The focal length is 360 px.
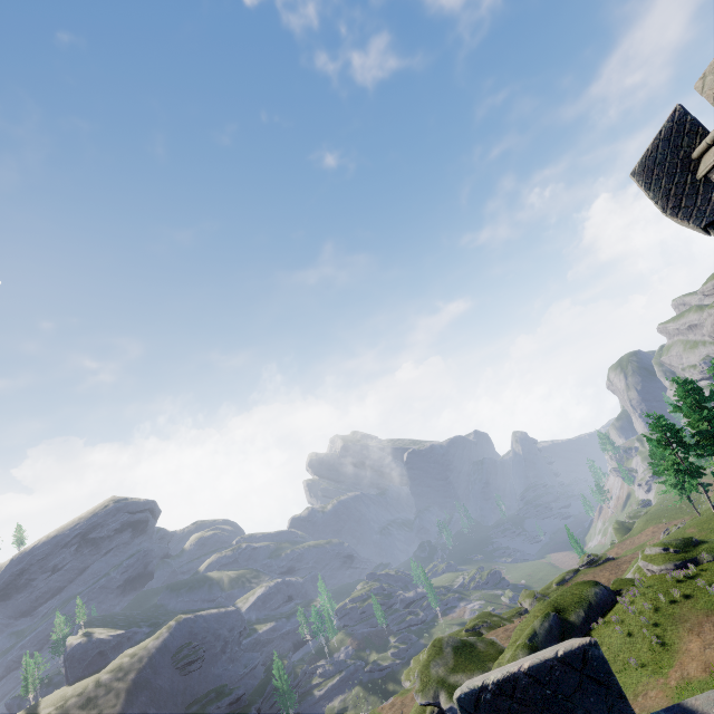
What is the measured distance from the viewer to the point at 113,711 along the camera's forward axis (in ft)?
232

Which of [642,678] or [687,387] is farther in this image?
[687,387]

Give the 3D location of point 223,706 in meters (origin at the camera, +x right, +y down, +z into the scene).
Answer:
(-28.17, 73.91, 75.44)

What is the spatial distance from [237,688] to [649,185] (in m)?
110

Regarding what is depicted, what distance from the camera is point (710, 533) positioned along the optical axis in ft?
119

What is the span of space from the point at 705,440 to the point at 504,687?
45962 mm

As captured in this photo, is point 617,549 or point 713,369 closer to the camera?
point 713,369

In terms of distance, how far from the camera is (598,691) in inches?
118

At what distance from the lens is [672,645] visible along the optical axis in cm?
2448

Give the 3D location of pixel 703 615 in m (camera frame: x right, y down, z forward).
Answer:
(24.17, 18.02, 24.91)

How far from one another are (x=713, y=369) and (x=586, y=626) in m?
33.2

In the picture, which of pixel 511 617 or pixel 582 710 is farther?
pixel 511 617

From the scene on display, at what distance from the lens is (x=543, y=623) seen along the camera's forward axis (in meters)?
31.1

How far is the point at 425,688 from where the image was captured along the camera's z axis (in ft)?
106

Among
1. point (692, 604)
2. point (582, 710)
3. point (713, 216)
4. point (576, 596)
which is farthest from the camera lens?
point (576, 596)

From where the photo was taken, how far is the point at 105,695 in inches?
2891

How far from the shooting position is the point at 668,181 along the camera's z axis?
7.13m

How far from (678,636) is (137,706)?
321ft

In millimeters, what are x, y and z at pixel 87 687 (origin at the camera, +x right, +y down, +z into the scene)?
(-56366, 69203, 74688)

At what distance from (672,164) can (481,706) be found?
945 cm

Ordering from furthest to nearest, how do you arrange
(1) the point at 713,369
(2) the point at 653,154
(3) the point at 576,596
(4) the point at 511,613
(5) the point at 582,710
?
(4) the point at 511,613 > (1) the point at 713,369 > (3) the point at 576,596 > (2) the point at 653,154 > (5) the point at 582,710

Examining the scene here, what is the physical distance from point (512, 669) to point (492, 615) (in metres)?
68.2

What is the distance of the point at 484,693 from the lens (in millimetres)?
3143
